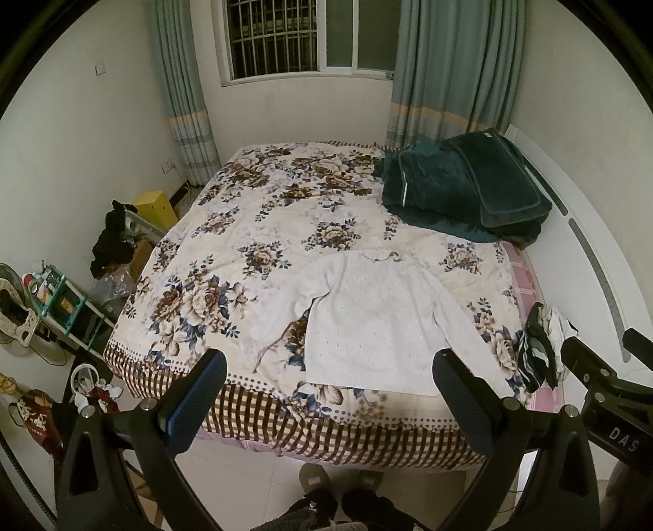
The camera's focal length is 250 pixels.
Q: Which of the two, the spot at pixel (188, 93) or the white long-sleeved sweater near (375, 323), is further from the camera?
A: spot at pixel (188, 93)
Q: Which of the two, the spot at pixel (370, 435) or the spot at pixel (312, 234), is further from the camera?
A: spot at pixel (312, 234)
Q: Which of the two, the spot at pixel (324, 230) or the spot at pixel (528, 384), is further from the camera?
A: spot at pixel (324, 230)
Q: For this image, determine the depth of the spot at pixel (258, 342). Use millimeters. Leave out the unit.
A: 721
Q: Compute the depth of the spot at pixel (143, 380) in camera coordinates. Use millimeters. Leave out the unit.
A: 631
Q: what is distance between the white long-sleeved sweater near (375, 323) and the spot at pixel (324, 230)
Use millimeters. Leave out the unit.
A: 450
